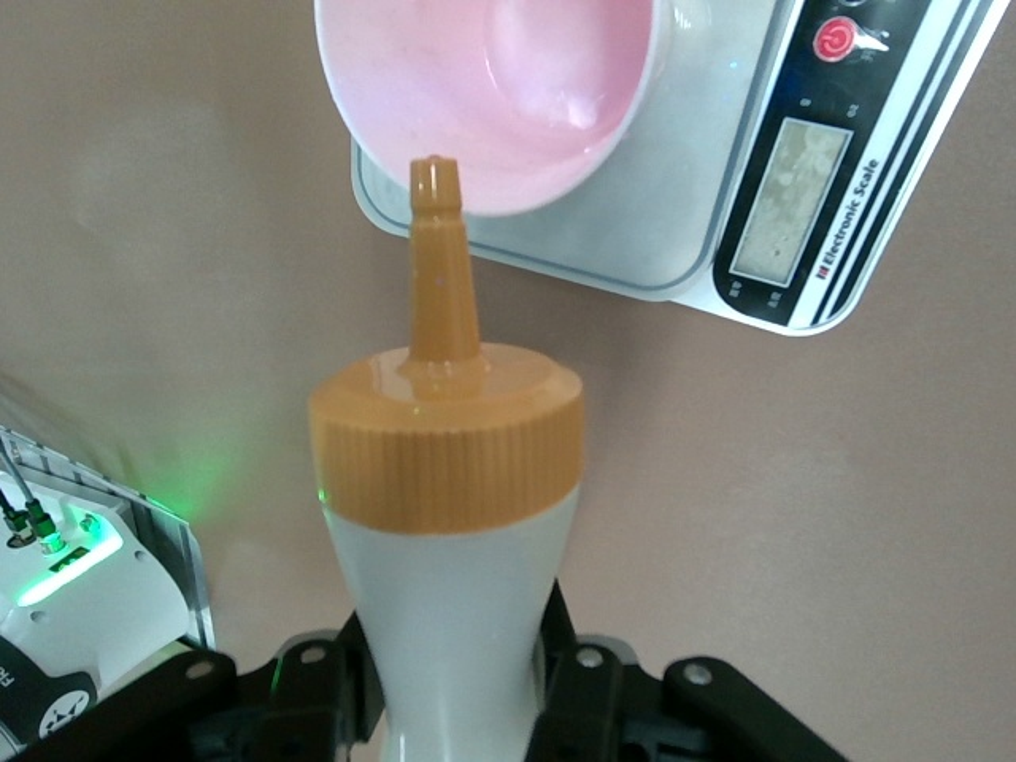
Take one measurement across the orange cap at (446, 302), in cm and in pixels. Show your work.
True size ≈ 6.1 cm
Edges: (446, 159), (446, 532)
Apparent size = 532 − 159 = 373 px
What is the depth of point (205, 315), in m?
0.376
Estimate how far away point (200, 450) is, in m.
0.445
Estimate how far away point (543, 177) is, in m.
0.147
